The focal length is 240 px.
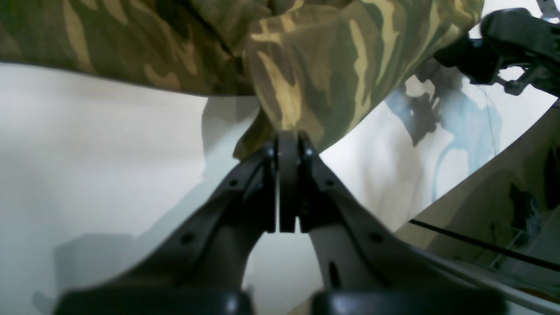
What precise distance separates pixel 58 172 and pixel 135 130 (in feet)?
0.190

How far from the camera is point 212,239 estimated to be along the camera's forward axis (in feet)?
0.209

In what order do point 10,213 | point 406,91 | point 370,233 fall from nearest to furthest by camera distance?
point 370,233 → point 10,213 → point 406,91

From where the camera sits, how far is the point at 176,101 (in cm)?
18.9

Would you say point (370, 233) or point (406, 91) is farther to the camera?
point (406, 91)

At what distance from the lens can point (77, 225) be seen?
0.172 m

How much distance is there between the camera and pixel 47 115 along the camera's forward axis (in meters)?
0.162

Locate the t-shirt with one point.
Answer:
(315,65)

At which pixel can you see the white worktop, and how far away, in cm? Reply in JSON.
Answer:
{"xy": [87, 153], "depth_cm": 17.1}

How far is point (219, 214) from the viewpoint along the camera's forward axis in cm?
7.2

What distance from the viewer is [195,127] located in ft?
0.638

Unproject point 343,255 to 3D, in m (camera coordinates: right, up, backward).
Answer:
(0.017, -0.028, -0.069)

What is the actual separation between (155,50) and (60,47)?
0.060 meters

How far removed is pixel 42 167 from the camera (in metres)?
0.162

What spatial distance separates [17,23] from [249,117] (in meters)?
0.163

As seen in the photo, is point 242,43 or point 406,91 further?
point 406,91

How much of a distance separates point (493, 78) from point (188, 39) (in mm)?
316

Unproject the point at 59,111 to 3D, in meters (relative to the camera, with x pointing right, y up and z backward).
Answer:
(-0.158, 0.034, -0.164)

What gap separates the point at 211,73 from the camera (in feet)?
0.647
